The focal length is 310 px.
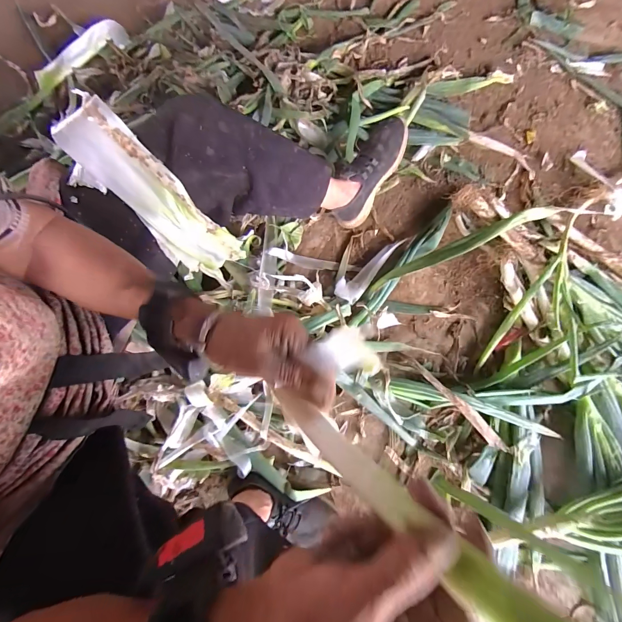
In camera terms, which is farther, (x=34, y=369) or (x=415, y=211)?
(x=415, y=211)

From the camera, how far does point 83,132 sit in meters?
0.346

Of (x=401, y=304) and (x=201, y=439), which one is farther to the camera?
(x=401, y=304)

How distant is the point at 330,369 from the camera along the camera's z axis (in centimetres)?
24.8

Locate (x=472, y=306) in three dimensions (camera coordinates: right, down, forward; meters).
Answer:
(0.379, -0.011, 0.732)

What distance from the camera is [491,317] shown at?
72.6 centimetres

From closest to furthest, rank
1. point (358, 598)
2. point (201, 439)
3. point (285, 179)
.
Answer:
point (358, 598), point (285, 179), point (201, 439)

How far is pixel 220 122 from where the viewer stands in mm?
393

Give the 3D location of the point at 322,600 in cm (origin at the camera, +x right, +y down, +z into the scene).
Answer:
(0.6, 14.5, 15.6)

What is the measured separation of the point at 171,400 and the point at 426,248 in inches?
25.97

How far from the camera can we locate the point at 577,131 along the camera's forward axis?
83.8cm

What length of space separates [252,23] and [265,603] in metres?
1.230

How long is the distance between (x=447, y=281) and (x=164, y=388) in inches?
26.50

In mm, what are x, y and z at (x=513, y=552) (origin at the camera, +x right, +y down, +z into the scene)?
(397, 475, 615)

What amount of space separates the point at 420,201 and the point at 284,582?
31.49 inches

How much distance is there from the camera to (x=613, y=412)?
629 millimetres

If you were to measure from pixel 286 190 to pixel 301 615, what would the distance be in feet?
1.723

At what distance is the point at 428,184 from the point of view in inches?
31.39

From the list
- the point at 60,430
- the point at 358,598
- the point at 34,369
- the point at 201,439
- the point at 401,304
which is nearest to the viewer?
the point at 358,598

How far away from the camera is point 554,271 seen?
687 millimetres

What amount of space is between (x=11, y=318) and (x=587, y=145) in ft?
3.935

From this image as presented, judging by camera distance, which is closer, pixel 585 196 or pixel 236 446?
pixel 236 446

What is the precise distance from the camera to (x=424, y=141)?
812 mm
